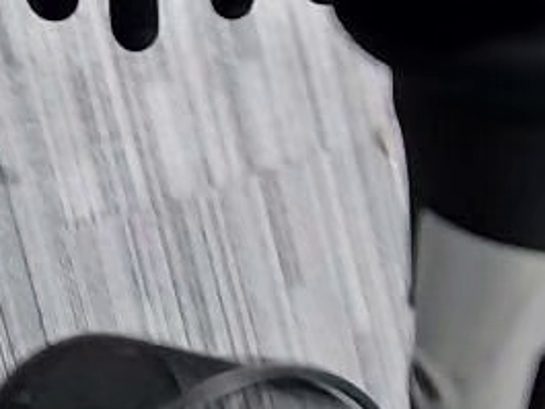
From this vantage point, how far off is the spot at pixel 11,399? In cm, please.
43.2 cm
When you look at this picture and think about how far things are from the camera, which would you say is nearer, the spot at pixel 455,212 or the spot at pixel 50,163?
the spot at pixel 455,212
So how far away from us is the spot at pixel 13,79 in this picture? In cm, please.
45.6 cm
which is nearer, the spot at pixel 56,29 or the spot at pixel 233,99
the spot at pixel 56,29
